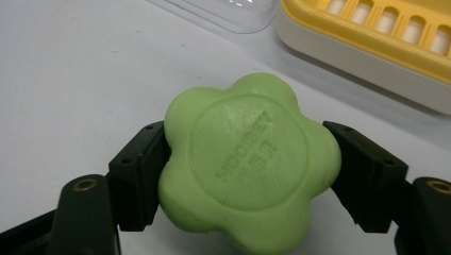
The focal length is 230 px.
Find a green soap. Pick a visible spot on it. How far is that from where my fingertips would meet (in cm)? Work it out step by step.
Where the fingertips would meet: at (243, 140), depth ≈ 11.2 cm
Green soap: at (254, 162), depth ≈ 6.8 cm
Forward = object depth - fingertip depth = 6.8 - 11.2 = -4.4 cm
Right of the fingertips ≈ 0.0 cm
Down from the fingertips ≈ 0.4 cm
Distance = √(forward² + right² + down²) = √((-4.4)² + 0.0² + 0.4²) = 4.4 cm
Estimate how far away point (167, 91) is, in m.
0.148
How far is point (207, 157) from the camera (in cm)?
7.0
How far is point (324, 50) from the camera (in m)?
0.135
